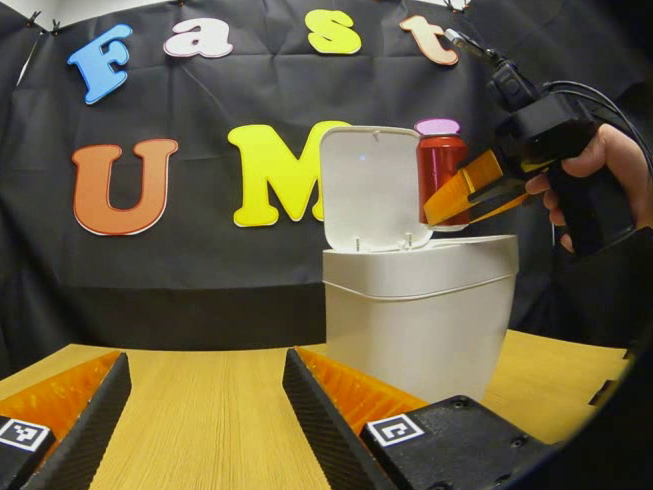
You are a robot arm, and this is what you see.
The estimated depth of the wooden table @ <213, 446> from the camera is 325mm.
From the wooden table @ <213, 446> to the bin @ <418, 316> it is 311mm.
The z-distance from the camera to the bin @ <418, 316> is 278mm.
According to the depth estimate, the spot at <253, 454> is 320mm from the camera.
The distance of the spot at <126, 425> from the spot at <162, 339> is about 412mm.
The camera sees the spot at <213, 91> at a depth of 796mm.
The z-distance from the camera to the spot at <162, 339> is 709mm.
